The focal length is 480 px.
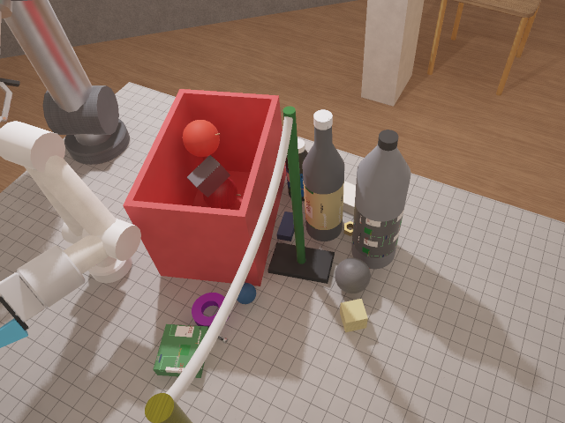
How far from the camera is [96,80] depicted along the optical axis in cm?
270.8

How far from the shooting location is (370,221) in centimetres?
81.4

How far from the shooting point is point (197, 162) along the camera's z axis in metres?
1.067

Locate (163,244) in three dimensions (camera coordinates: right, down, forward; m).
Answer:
(-0.208, 0.058, 0.861)

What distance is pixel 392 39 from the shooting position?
6.998ft

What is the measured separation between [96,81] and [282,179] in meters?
2.033

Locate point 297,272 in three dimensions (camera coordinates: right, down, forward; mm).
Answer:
(29, 118, 919)

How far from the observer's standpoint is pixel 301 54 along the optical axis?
2.745 metres

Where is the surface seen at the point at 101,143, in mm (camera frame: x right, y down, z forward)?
(-423, -161, 1158)

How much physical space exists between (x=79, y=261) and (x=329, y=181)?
0.418 metres

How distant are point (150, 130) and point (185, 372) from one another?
0.904 meters

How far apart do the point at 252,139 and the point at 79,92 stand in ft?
1.248

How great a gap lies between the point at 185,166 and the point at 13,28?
390mm

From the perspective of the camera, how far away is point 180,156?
970mm

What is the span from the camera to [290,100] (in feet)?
8.190

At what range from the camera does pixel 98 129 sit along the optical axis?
1096 mm

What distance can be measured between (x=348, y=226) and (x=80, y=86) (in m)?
0.637

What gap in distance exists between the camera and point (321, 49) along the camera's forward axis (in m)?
2.760
